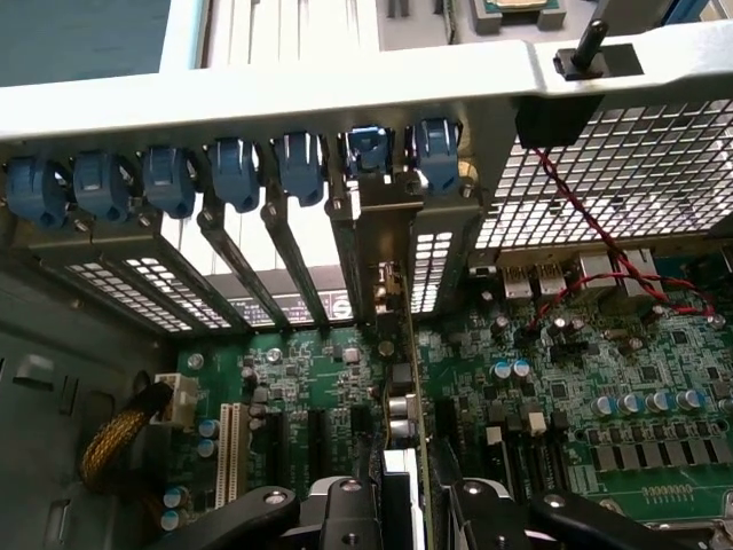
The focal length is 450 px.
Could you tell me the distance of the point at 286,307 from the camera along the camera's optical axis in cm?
24.5

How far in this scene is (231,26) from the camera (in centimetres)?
35.0

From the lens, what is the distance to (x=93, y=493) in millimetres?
172

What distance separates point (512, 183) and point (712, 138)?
0.064 meters

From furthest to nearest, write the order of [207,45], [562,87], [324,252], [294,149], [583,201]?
[207,45] > [324,252] > [583,201] > [294,149] > [562,87]

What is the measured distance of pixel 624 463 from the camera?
0.664 feet

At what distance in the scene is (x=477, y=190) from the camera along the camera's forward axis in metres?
0.142

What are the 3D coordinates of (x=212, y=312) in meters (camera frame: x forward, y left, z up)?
(0.208, 0.071, -0.015)

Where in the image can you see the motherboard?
(572, 400)

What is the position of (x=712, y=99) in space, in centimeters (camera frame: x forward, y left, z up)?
(11.3, -8.8, 4.6)

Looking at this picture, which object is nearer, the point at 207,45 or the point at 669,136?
the point at 669,136

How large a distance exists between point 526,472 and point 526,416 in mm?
25

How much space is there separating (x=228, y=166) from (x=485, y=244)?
0.123m

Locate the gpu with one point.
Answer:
[403, 377]

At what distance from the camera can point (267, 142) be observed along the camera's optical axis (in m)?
0.131

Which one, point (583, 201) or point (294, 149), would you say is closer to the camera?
point (294, 149)

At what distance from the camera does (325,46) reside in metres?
0.339

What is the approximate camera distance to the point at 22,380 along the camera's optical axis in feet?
0.472

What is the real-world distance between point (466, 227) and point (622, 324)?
0.135 meters
